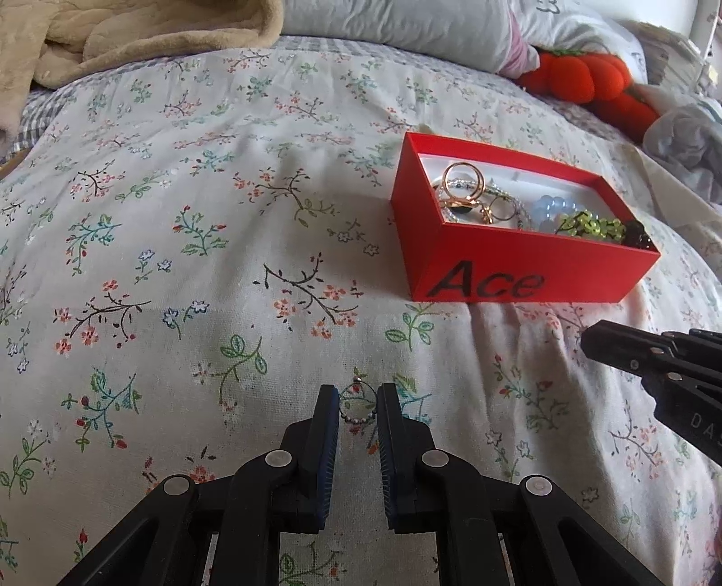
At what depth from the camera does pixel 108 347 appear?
125 mm

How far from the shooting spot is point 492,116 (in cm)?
38.0

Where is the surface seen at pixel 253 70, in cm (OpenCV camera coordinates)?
(-13.9, -29.9, 33.4)

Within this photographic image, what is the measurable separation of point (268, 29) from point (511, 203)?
42.7 cm

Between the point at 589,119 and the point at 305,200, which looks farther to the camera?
the point at 589,119

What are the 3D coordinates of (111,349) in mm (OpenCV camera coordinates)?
(-119, 22, 125)

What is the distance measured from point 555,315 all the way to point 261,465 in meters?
0.188

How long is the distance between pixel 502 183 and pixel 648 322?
0.164 meters

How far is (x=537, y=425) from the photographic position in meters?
0.145

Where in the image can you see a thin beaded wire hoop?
(358, 403)

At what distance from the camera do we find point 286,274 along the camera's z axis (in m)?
0.173

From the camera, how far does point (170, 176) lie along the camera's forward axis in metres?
0.209

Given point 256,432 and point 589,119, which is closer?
point 256,432

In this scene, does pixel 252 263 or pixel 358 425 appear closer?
pixel 358 425

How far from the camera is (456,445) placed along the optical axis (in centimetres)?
13.4

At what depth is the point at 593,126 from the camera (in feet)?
1.670

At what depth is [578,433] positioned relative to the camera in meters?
0.137

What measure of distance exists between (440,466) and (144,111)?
0.493 m
